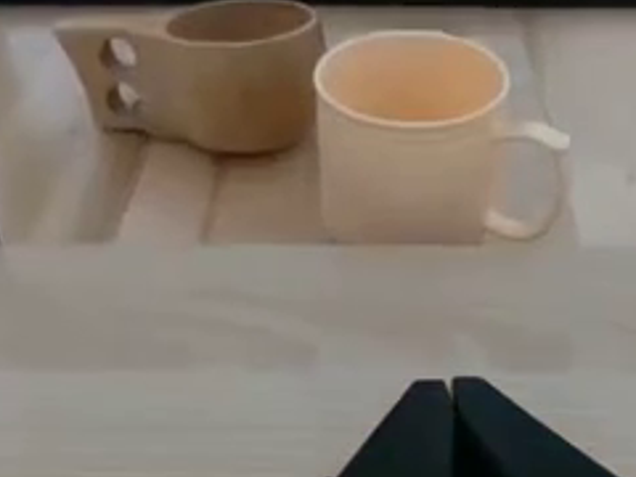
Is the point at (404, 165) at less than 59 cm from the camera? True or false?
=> True.
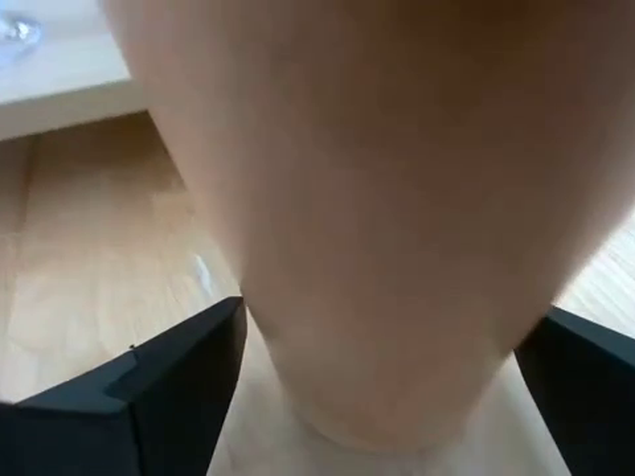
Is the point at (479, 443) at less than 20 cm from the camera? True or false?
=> True.
